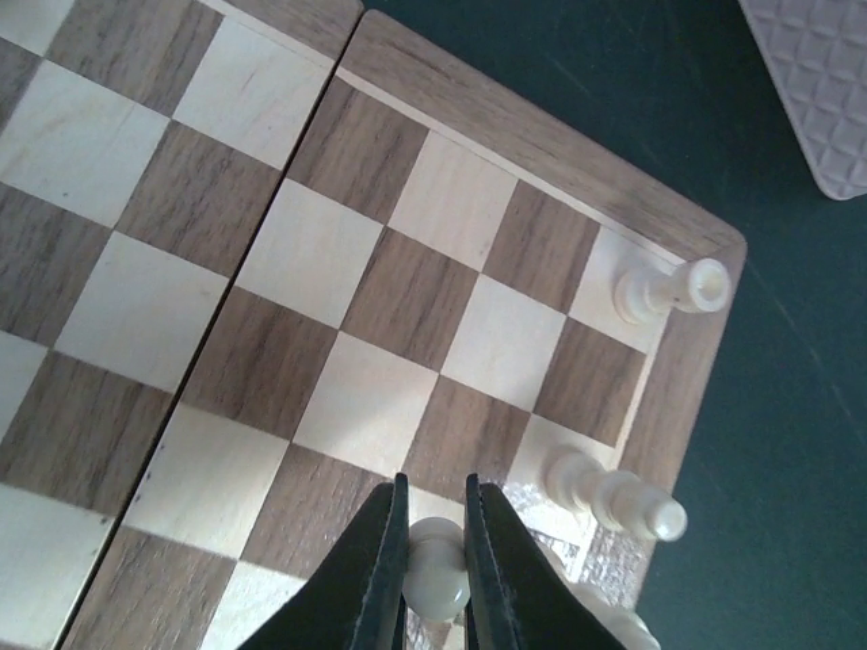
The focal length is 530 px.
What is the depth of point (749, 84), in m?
0.21
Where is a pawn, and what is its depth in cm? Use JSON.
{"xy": [696, 287], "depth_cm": 13.4}
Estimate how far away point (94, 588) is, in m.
0.12
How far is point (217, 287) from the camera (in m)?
0.13
